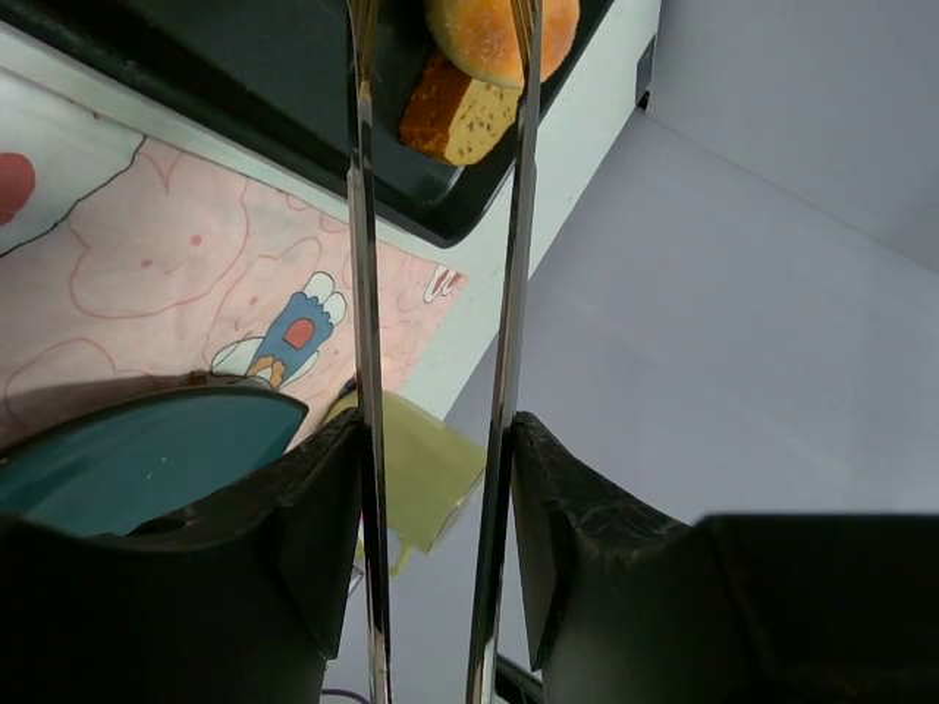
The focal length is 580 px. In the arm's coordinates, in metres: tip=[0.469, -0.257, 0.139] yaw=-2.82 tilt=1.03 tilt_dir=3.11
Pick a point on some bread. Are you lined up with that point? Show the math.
Bread: at (458, 116)
Spot straight below the gripper: (125, 225)
Offset right in the image ≈ 0.139 m
Offset up in the image ≈ -0.062 m (measured in the arm's xy plane; from this camera angle, the point appears above the landing spot)
Image right, in the arm's axes = (cos(yaw), sin(yaw)) = (cos(-2.82), sin(-2.82)) = (-0.949, -0.316)
Image up, in the arm's axes = (-sin(yaw), cos(yaw)) = (0.316, -0.949)
Move = offset right × image right + offset up × image up = 0.139 × (-0.949, -0.316) + (-0.062) × (0.316, -0.949) = (-0.152, 0.015) m
Goal = tip + move = (0.469, -0.257) + (-0.152, 0.015) = (0.317, -0.242) m
Length of the move = √((-0.152)² + 0.015²) = 0.153 m
Lined up (within 0.02 m)? 0.153 ≥ 0.02, so no
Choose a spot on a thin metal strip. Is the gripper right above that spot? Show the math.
Thin metal strip: at (490, 558)
Spot straight below the gripper: (125, 225)
Offset right in the image ≈ -0.022 m (measured in the arm's xy plane; from this camera angle, the point appears right of the landing spot)
Offset up in the image ≈ 0.002 m
Image right, in the arm's axes = (cos(yaw), sin(yaw)) = (cos(-2.82), sin(-2.82)) = (-0.949, -0.316)
Image up, in the arm's axes = (-sin(yaw), cos(yaw)) = (0.316, -0.949)
Move = offset right × image right + offset up × image up = -0.022 × (-0.949, -0.316) + 0.002 × (0.316, -0.949) = (0.022, 0.005) m
Goal = tip + move = (0.469, -0.257) + (0.022, 0.005) = (0.491, -0.252) m
Length of the move = √(0.022² + 0.005²) = 0.023 m
Lined up (within 0.02 m)? 0.023 ≥ 0.02, so no
